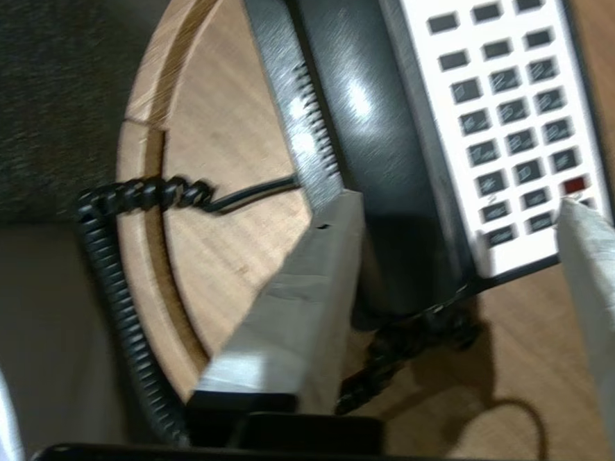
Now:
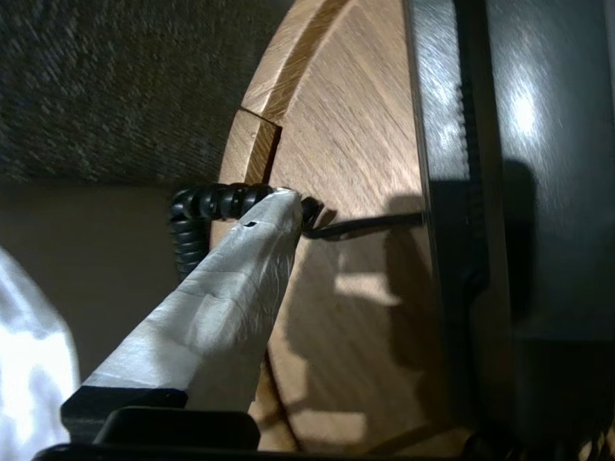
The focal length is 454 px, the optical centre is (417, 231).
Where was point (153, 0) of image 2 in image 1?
[21, 45]
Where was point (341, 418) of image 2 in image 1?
hidden
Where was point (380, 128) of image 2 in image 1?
[250, 118]
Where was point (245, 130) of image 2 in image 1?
[133, 137]
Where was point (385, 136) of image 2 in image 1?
[256, 124]
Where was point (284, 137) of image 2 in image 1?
[170, 137]
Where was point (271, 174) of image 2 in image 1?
[165, 169]
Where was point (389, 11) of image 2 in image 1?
[239, 24]
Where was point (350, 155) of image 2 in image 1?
[229, 143]
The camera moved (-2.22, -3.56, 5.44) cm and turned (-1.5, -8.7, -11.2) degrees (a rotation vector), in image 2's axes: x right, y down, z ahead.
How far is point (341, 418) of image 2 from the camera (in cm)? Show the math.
In image 1: hidden, so can't triangulate
Depth ≈ 20.8 cm
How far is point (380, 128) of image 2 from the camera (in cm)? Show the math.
In image 1: (250, 118)
Lens distortion: small
With the camera's turn undone = (250, 118) rotated by (1.5, 8.7, 11.2) degrees = (348, 87)
Parallax in y = 87 − 128 = -41 px
Pixels from centre = 87 − 231 = -144 px
Depth = (focal length × move down − pixels from centre × move ahead) / parallax = (454 × (-3.56) − (-144) × 5.44) / (-41) = (-1616.24 − (-783.36)) / (-41) = -832.88 / (-41) = 20.3 cm
